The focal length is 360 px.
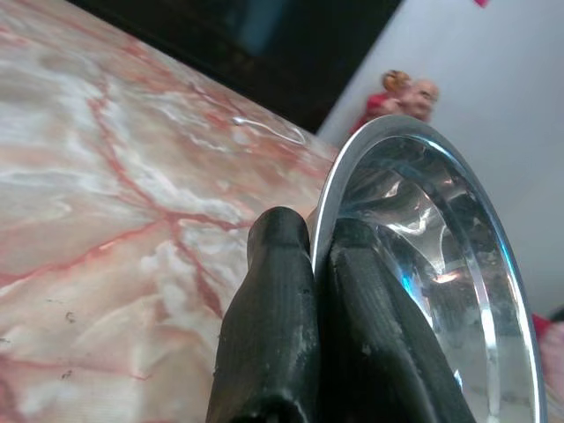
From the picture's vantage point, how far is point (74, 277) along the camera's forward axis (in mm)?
223

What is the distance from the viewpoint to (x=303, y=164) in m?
0.663

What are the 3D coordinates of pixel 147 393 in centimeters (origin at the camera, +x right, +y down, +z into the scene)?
(-7.5, 9.8, 19.4)

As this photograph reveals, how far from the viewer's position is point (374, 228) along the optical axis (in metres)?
0.163

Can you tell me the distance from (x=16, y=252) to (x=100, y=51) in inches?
17.60

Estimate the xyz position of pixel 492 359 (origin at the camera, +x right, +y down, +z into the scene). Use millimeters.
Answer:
(97, 69, 166)

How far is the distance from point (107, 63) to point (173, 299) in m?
0.433

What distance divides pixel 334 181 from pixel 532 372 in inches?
5.47

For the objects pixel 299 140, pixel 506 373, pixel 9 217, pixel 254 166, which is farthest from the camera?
pixel 299 140

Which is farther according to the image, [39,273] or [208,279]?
[208,279]

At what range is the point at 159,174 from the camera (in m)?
0.368

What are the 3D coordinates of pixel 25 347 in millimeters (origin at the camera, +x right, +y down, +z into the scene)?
(-129, 67, 178)

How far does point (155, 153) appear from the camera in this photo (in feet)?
1.302

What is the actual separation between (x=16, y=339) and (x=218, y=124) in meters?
0.453

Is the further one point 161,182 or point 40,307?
point 161,182

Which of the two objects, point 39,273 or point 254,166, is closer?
point 39,273

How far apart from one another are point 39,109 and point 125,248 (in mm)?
188

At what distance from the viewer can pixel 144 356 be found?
20.9cm

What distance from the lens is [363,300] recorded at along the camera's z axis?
0.064 m

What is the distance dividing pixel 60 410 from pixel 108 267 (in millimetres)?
96

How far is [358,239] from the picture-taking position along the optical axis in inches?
3.28

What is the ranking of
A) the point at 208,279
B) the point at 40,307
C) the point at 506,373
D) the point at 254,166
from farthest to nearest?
the point at 254,166 > the point at 208,279 > the point at 40,307 > the point at 506,373

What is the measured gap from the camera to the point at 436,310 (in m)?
0.178
